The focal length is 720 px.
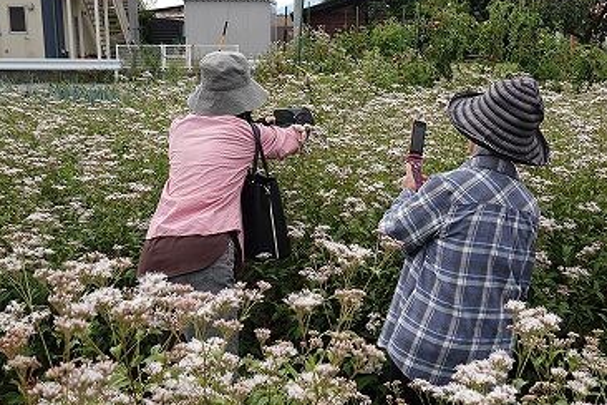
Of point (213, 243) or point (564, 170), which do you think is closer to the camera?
point (213, 243)

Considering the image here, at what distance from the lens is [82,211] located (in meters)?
5.11

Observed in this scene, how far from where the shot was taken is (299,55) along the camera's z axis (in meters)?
15.9

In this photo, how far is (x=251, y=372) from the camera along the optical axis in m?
2.88

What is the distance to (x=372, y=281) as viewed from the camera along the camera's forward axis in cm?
463

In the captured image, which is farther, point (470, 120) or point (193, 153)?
point (193, 153)

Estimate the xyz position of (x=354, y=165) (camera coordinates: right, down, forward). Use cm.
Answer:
(42, -31, 597)

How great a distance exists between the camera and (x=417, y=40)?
16609mm

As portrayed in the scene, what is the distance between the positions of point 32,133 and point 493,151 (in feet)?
19.0

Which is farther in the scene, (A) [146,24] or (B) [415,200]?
(A) [146,24]

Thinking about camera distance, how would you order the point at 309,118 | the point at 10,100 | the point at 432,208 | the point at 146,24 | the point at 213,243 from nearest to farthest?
the point at 432,208 < the point at 213,243 < the point at 309,118 < the point at 10,100 < the point at 146,24

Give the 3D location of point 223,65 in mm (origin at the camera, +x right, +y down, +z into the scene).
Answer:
(-477, -819, 4362)

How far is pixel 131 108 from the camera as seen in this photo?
901cm

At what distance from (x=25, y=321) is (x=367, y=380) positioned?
195cm

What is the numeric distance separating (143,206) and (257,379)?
3.24 m

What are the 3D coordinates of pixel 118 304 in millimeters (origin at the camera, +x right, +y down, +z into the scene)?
(-575, 319, 2312)

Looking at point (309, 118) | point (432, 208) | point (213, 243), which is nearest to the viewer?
point (432, 208)

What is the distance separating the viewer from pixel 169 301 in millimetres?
2426

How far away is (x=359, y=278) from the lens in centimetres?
470

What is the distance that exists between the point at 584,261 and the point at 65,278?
129 inches

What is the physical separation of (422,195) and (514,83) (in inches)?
24.6

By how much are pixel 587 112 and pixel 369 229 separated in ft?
13.3

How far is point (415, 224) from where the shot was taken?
122 inches
